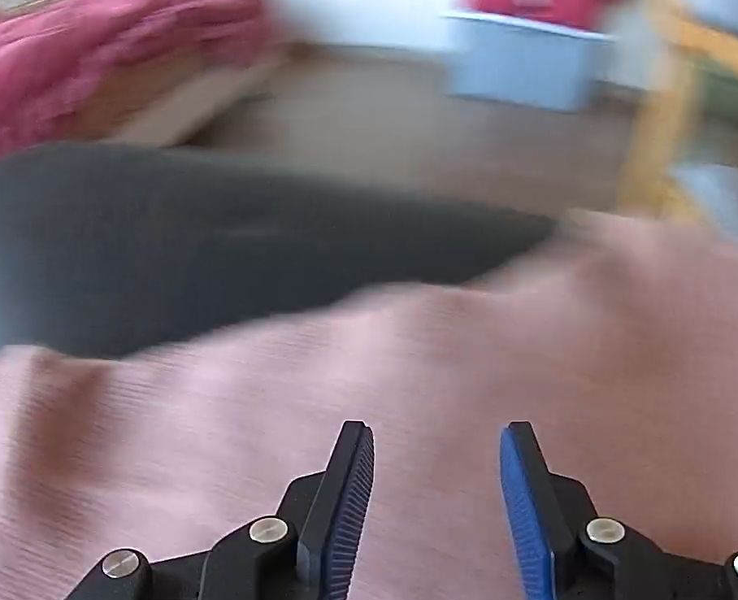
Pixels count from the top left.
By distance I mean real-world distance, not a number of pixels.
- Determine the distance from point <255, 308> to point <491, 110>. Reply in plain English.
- About 169.2 cm, straight-line.
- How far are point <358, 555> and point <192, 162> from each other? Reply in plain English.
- ~27.8 cm
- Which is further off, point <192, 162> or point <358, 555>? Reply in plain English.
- Point <192, 162> is the farther one.
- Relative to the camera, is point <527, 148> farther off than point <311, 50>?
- Nope
